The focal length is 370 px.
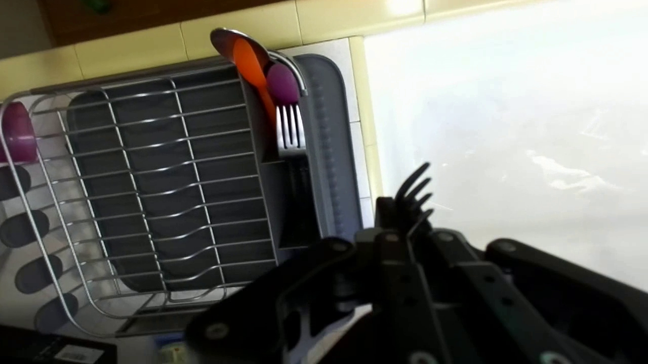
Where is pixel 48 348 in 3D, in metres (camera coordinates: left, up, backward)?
(0.463, -0.275, -0.619)

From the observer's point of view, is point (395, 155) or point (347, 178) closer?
point (347, 178)

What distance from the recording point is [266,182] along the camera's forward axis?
385mm

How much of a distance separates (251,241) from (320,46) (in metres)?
0.276

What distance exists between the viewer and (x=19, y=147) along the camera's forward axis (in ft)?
1.455

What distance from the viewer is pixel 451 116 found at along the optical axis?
65.8cm

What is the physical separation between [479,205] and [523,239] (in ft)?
0.355

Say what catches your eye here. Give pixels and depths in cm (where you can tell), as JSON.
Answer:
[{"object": "orange spoon", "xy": [249, 63], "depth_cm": 32.5}, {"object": "dish rack", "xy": [192, 166], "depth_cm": 49.3}, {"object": "dark tines", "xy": [410, 181]}]

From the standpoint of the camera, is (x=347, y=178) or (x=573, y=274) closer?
(x=573, y=274)

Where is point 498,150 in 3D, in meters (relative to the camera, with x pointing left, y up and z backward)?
(-0.309, 0.060, -0.668)

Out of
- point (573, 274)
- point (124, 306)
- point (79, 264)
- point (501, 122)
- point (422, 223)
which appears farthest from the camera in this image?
point (501, 122)

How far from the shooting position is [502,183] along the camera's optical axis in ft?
2.236

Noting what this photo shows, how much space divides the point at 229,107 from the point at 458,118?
1.331 feet

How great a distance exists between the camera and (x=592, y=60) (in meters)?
0.615

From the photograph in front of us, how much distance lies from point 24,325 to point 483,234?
84.5cm

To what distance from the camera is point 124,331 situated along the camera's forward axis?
0.506m

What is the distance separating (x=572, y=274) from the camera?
105 mm

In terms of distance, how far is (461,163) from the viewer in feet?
2.226
